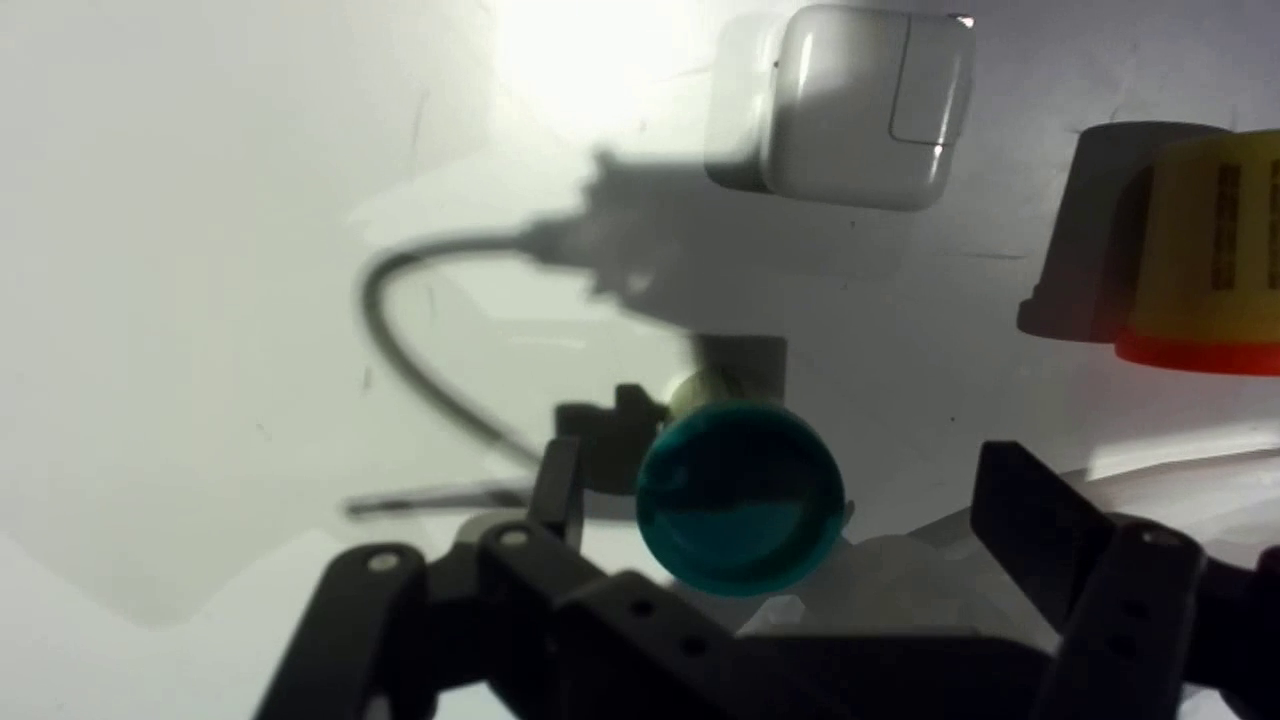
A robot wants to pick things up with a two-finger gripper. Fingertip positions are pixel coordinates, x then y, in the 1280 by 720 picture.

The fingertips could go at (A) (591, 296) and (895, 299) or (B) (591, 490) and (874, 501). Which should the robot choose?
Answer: B

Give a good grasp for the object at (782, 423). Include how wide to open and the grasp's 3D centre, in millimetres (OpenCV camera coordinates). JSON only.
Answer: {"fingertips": [[604, 475], [864, 441]], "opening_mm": 73, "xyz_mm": [25, 26, 205]}

